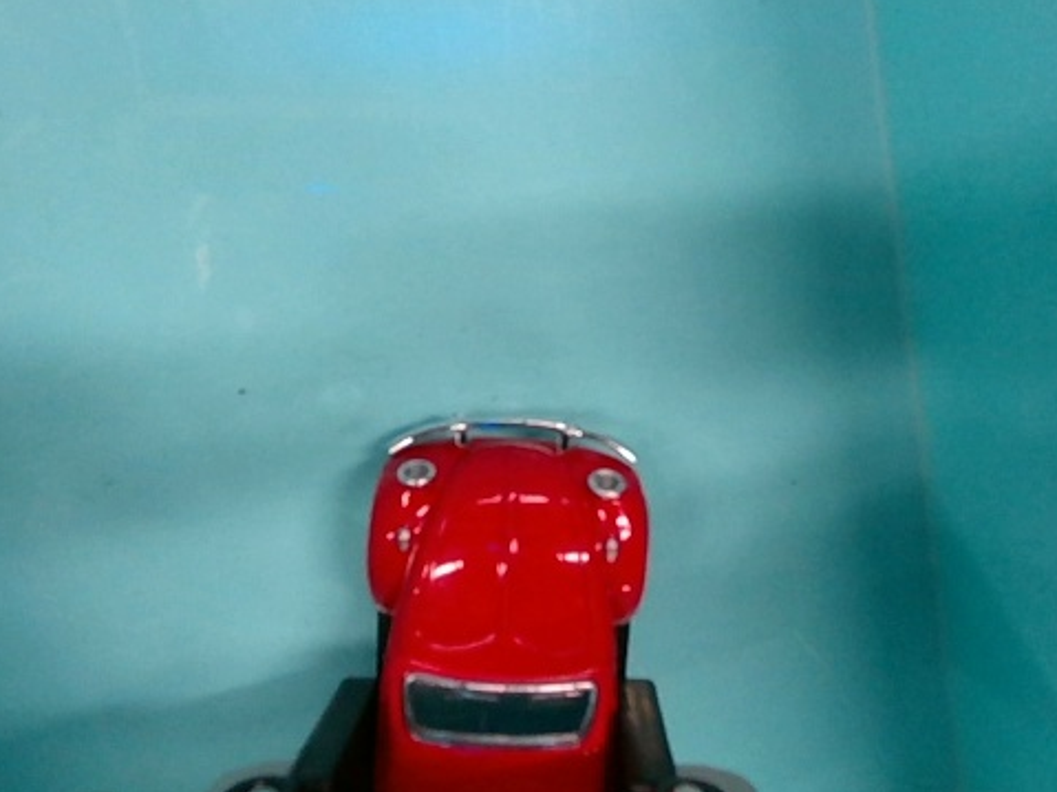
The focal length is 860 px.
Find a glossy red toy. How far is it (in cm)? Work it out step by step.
Position in the image: (510, 526)
Edges: (379, 681), (618, 682)
Span in the image = sqrt((618 - 379)^2 + (682 - 681)^2) = 239 px
Actual span: about 3.6 cm
Distance = focal length * actual span / span in the image = 860 * 3.6 / 239 = 13.0 cm
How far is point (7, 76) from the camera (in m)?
0.13
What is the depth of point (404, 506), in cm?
13.7
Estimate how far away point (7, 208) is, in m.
0.13
